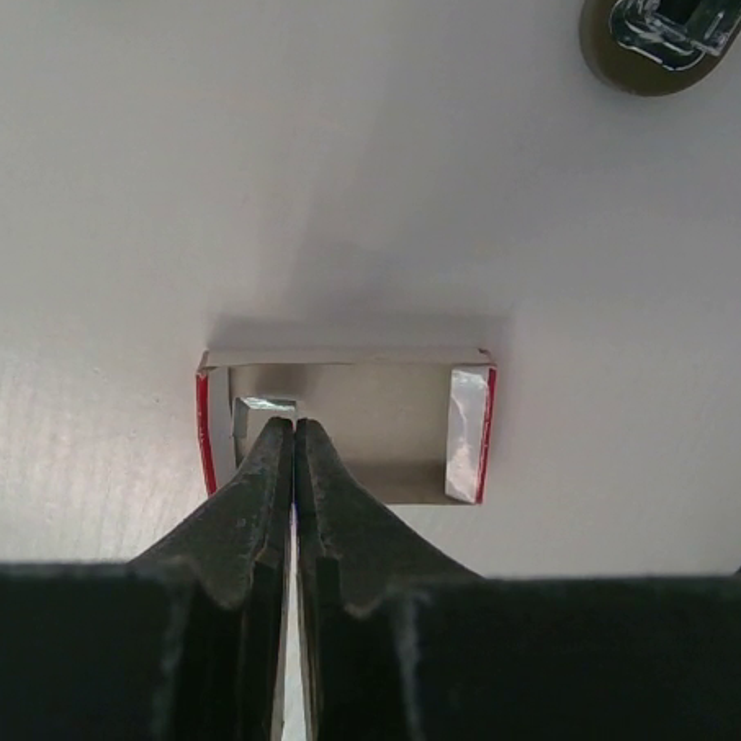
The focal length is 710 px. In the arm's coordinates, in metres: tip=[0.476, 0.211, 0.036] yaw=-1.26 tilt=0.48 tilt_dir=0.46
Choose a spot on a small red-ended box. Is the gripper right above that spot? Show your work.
Small red-ended box: pixel (398, 401)
Where the gripper would land: (299, 385)
Gap right in the picture ≈ 0.024 m
Gap up in the picture ≈ -0.004 m
Picture right, in the arm's axes = (cos(yaw), sin(yaw)) = (cos(-1.26), sin(-1.26)) = (0.306, -0.952)
Picture up, in the arm's axes = (-sin(yaw), cos(yaw)) = (0.952, 0.306)
Move = gap right × picture right + gap up × picture up = 0.024 × (0.306, -0.952) + (-0.004) × (0.952, 0.306) = (0.004, -0.024) m
Goal = tip + move = (0.476, 0.211) + (0.004, -0.024) = (0.480, 0.187) m
Distance to move = √(0.004² + (-0.024)²) = 0.024 m
Lined up (within 0.02 m)? 0.024 ≥ 0.02, so no
